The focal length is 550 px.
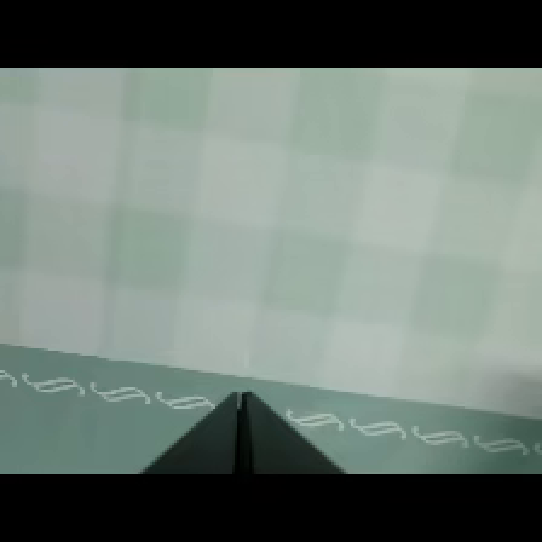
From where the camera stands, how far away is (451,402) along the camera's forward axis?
12.13 inches

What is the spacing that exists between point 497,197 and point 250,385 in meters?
0.16

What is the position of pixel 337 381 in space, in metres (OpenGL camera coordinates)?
(0.056, -0.044, -0.302)

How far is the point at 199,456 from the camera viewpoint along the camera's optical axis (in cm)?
14.0

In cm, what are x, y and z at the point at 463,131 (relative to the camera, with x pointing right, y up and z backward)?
(11.2, 8.3, -27.2)

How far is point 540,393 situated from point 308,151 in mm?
187

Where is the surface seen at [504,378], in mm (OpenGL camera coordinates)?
(148, -43, -307)

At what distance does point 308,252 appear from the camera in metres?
0.28

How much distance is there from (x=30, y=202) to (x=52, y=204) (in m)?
0.01

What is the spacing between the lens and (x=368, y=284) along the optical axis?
0.29 m

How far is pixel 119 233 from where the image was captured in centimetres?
28.0

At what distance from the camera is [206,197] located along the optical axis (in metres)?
0.28

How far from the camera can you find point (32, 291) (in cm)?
28.7

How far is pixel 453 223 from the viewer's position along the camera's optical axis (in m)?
0.28

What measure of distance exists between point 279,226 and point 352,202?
3.8 cm

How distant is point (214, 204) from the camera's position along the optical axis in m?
0.28

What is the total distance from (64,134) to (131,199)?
4.4 centimetres
